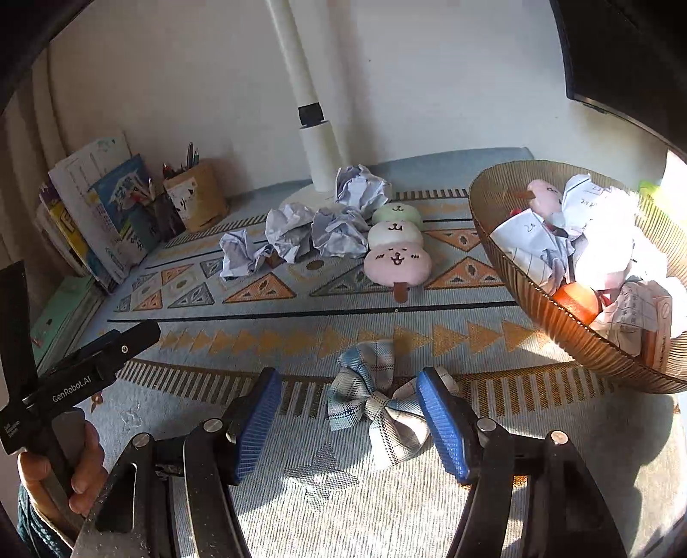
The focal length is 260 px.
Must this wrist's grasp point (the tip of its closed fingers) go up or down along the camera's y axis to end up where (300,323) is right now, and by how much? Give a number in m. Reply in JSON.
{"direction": "up", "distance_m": 0.021}

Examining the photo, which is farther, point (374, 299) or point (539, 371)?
point (374, 299)

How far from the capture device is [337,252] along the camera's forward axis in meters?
0.24

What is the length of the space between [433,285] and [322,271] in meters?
0.11

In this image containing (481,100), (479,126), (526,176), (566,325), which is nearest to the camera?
(566,325)

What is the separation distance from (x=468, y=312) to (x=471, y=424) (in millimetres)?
128

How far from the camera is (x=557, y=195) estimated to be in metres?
0.15

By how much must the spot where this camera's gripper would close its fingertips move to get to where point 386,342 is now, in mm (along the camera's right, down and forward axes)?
(25, -12, 41)

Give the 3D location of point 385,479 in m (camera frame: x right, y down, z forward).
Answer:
(0.021, 0.095, 0.120)

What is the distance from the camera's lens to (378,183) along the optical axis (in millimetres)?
248

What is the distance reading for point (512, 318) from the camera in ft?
0.56

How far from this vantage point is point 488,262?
8.48 inches

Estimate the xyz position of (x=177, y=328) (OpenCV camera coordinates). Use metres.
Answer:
(-0.185, 0.026, 0.248)

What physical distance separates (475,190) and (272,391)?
195mm

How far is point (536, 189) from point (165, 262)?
0.53 meters

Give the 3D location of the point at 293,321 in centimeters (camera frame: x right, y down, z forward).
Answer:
(-4.4, 1.4, 21.8)

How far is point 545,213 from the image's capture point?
15.8 centimetres

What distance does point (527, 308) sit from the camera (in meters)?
0.12

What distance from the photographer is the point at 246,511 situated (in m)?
0.12

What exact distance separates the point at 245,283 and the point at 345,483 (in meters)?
0.22

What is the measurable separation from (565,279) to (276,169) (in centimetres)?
45.2

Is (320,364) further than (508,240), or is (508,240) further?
(320,364)

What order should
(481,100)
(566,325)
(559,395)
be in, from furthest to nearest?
(481,100) > (559,395) > (566,325)

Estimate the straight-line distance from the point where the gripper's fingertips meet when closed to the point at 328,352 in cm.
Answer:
6.1

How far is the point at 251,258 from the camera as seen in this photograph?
277 millimetres

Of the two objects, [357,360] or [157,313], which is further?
[157,313]

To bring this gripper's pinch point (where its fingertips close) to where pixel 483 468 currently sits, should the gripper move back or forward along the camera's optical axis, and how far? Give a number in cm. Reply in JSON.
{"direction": "back", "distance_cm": 7.6}
